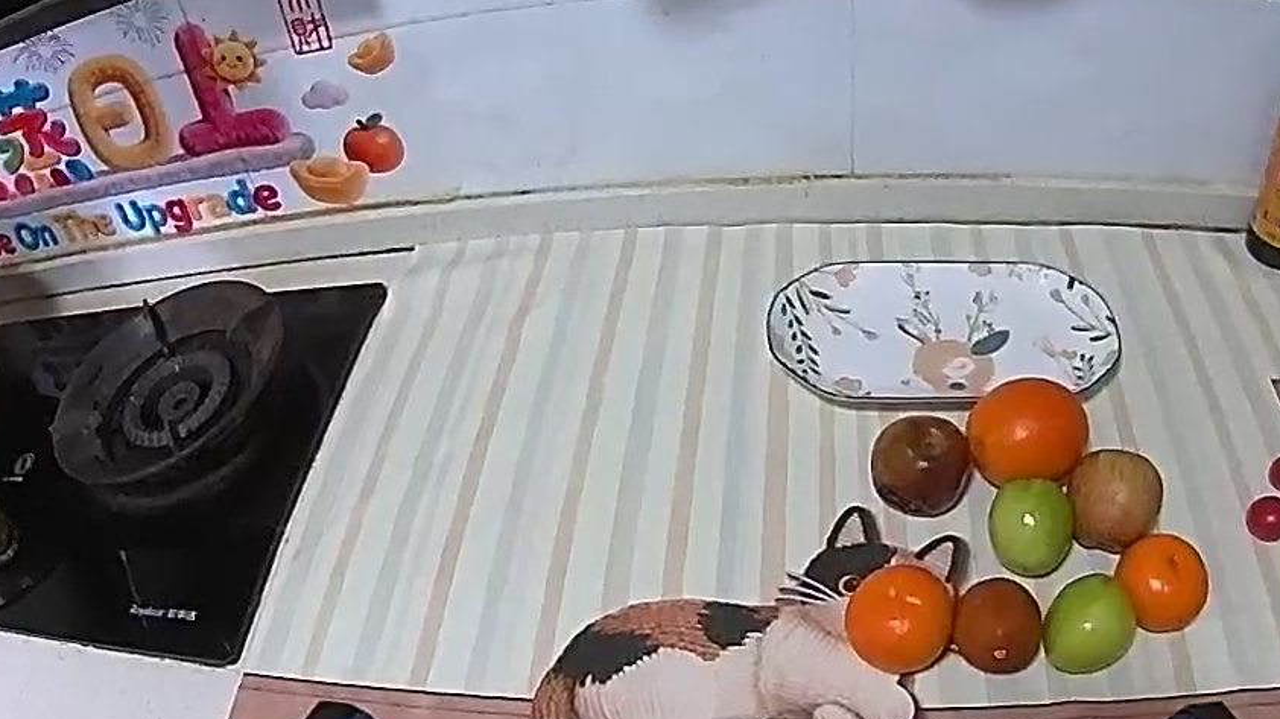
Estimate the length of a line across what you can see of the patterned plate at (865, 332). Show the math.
Physical size ≈ 27.7 cm
Edges: (768, 333), (1119, 333)
Apparent size = 1119 - 768 = 351 px
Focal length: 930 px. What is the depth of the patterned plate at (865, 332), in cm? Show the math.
Depth = focal length * physical size / apparent size = 930 * 27.7 / 351 = 73.4 cm
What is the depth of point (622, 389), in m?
0.710
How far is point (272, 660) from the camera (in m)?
0.561
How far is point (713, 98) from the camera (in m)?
0.755
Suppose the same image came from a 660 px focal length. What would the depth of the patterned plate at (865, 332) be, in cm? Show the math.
Depth = focal length * physical size / apparent size = 660 * 27.7 / 351 = 52.1 cm
